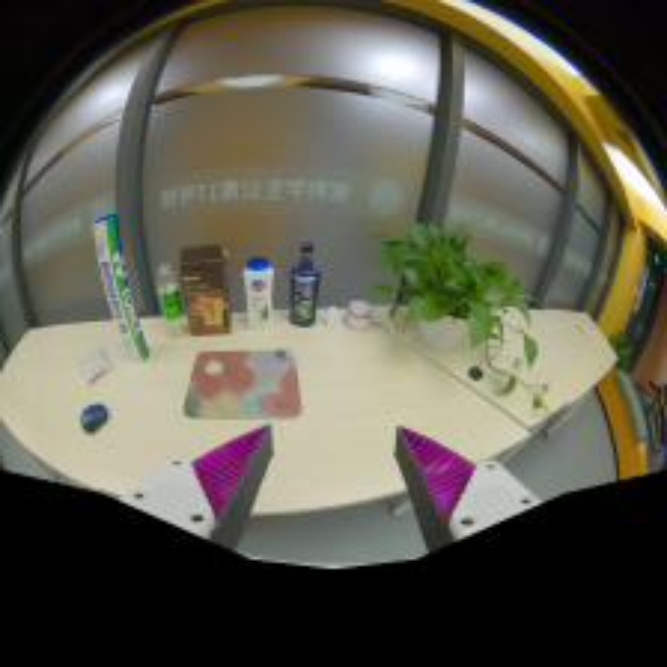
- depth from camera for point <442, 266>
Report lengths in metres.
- 0.607 m
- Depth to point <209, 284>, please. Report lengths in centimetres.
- 58.9 cm
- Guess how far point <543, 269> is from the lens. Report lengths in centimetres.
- 110.6 cm
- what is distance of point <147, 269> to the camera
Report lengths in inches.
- 27.3 in
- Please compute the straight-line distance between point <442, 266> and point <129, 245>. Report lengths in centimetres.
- 95.6 cm
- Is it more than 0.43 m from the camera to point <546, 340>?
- yes
